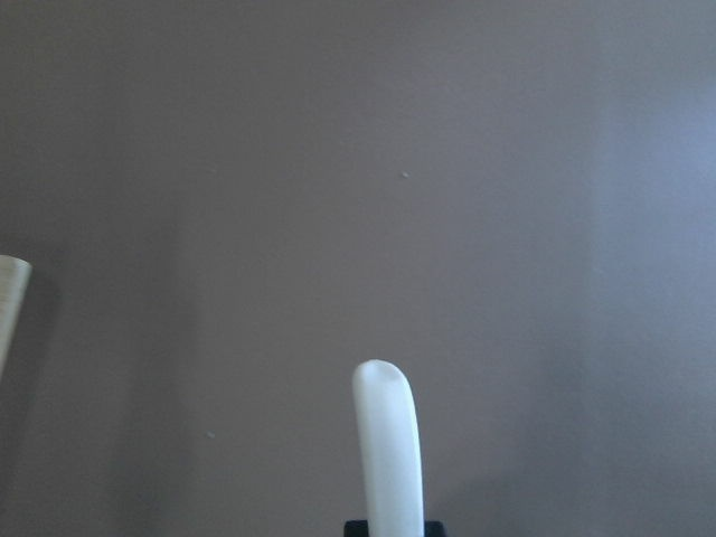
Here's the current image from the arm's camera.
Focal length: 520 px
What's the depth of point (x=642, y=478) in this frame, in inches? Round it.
13 in

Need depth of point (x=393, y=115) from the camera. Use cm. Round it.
30 cm

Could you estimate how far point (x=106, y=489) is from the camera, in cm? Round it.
24 cm

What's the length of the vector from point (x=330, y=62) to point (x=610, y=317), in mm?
236 mm

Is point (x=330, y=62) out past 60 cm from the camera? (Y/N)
N

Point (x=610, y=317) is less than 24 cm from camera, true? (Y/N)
N

